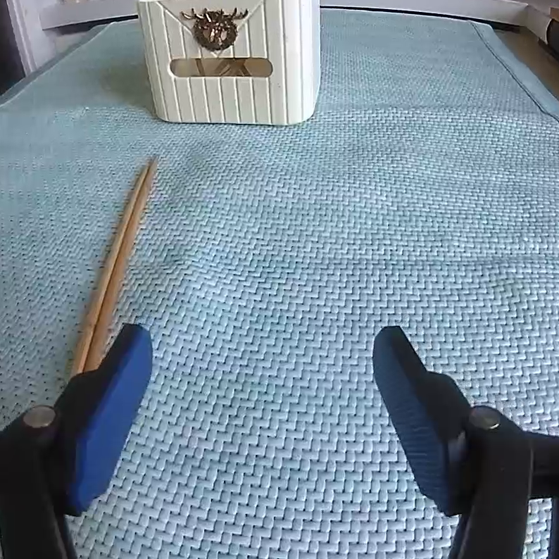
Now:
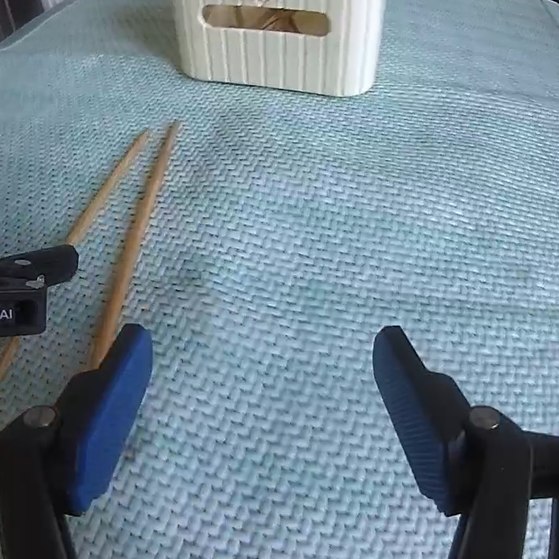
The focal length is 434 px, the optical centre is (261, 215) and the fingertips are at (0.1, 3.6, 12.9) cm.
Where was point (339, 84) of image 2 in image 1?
[284, 115]
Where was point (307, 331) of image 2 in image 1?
[265, 288]
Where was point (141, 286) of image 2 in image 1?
[137, 270]
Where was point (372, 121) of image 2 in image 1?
[313, 141]
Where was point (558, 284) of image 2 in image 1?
[472, 242]
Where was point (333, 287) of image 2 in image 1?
[283, 258]
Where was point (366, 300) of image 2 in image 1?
[309, 264]
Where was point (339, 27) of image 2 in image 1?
[279, 69]
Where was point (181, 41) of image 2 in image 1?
[154, 92]
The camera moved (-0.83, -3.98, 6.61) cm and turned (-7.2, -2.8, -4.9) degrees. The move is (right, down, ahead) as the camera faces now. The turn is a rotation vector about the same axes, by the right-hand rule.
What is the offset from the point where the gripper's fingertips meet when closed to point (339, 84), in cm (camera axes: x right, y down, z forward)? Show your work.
Match in image 1: (284, 115)
Lens distortion: too large to triangulate
Estimated depth ≈ 30.7 cm
Right of the camera ≈ 5.8 cm
Down from the camera ≈ -9.7 cm
From the fingertips = (right, down, depth) - fingertips = (5.8, -9.7, 30.7) - (0.1, 3.6, 12.9) = (5.7, -13.3, 17.8) cm
Is that point where the fingertips would close? no
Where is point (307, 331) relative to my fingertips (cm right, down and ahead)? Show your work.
Match in image 1: (265, 288)
Lens distortion: small
With the camera's turn undone = (265, 288) rotated by (7.2, 2.8, 4.9) degrees = (282, 234)
Disparity in y = 234 - 331 = -97 px
Pixels from centre = 234 - 215 = 19 px
Depth = (focal length · move down - pixels from centre · move ahead) / disparity = (434 · (-3.98) - 19 · 6.61) / (-97) = (-1727.32 - 125.59) / (-97) = -1852.91 / (-97) = 19.1 cm
Right of the camera ≈ 2.1 cm
Down from the camera ≈ 5.3 cm
From the fingertips = (right, down, depth) - fingertips = (2.1, 5.3, 19.1) - (0.1, 3.6, 12.9) = (2.0, 1.7, 6.2) cm
Is that point where the fingertips would close? no
